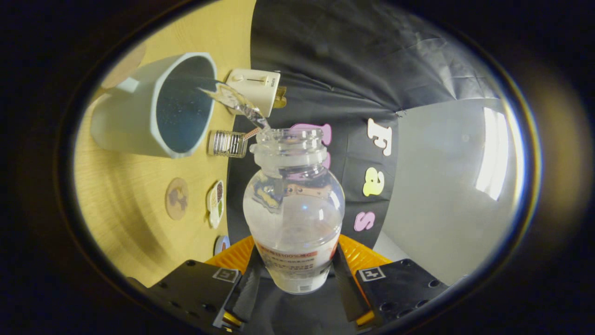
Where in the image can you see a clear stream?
[237, 103]

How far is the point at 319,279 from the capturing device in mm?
107

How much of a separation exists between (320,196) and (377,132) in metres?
1.35

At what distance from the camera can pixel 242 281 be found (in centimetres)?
6.1

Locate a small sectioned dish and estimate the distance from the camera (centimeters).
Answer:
(215, 204), 39.9 centimeters

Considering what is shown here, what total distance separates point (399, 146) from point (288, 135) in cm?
175.1

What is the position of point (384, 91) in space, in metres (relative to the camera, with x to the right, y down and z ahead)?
(0.681, -0.764, 0.929)

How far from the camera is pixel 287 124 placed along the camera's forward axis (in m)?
0.89

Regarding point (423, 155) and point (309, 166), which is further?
point (423, 155)

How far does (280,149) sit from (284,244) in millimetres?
62

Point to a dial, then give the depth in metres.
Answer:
[239, 76], 0.315 metres

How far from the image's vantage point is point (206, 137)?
1.013ft

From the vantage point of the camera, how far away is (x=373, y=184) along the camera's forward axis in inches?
46.77

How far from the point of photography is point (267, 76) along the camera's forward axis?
345 millimetres

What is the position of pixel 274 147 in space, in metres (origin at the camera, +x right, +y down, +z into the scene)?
(-0.014, -0.016, 0.080)

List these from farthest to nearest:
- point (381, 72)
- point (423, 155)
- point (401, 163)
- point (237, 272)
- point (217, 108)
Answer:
point (401, 163) → point (423, 155) → point (381, 72) → point (217, 108) → point (237, 272)

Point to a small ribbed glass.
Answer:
(227, 144)

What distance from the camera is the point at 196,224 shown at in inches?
10.54

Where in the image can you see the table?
(139, 232)

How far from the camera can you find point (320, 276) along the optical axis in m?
0.10

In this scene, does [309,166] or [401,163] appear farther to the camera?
[401,163]

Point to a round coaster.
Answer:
[177, 198]

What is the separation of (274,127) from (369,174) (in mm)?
846
